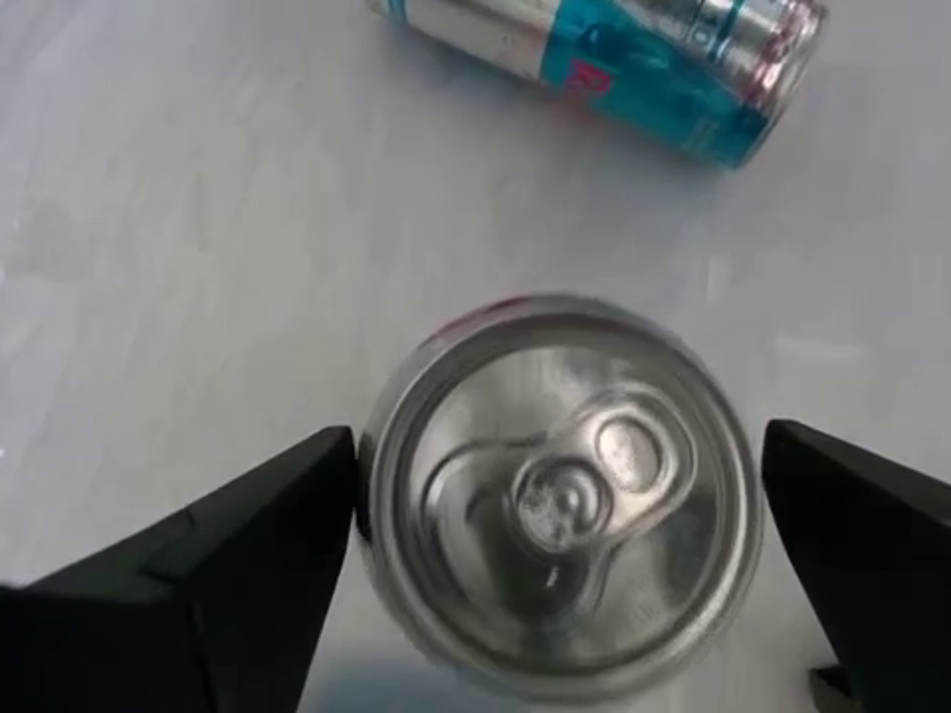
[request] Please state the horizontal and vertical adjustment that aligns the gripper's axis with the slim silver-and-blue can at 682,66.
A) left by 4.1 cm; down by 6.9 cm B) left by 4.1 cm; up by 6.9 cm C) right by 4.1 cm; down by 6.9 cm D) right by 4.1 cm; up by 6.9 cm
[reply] D
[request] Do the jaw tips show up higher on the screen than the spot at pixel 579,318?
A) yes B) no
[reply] B
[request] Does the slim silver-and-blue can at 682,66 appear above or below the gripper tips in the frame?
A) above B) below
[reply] A
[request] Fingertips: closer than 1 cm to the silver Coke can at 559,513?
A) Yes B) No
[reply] B
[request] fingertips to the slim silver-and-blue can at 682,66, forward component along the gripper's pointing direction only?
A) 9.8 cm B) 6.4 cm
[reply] A
